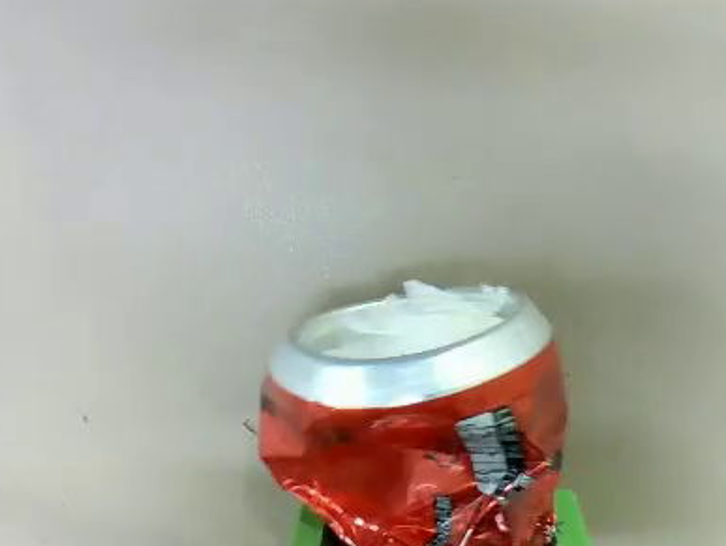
Question: what is distance of the spot at pixel (627,6) to the camera
Give it in cm.
Answer: approx. 13.3 cm

Question: Distance of the spot at pixel (544,355) from camera < 5 cm?
Answer: nope

Question: Range to the spot at pixel (327,216)? Give it in cm.
Answer: approx. 14.7 cm

Question: How far is the spot at pixel (102,171) away from the spot at pixel (115,117)? Give it in cm.
Answer: approx. 1.3 cm

Question: Could you tell me how far apart the spot at pixel (327,216) and the spot at pixel (665,477) really are? Give it in cm.
Answer: approx. 10.5 cm

Question: Report the depth value at the spot at pixel (665,477). Give it in cm.
Answer: approx. 15.3 cm

